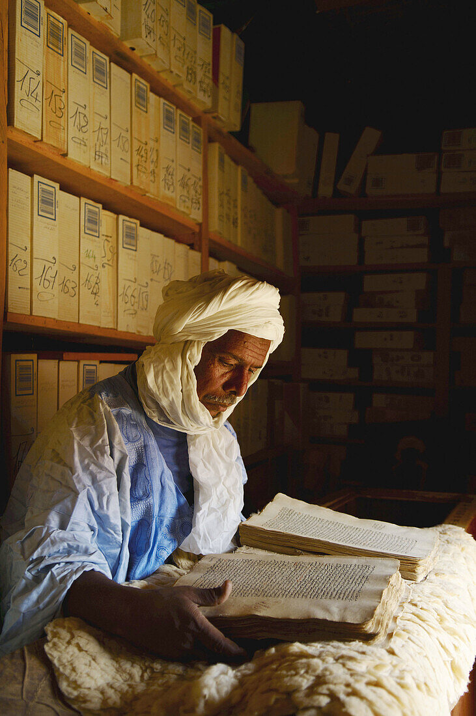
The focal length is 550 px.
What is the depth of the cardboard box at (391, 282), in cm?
305.7
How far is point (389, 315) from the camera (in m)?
3.078
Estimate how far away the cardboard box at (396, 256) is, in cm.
306.8
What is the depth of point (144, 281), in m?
1.624
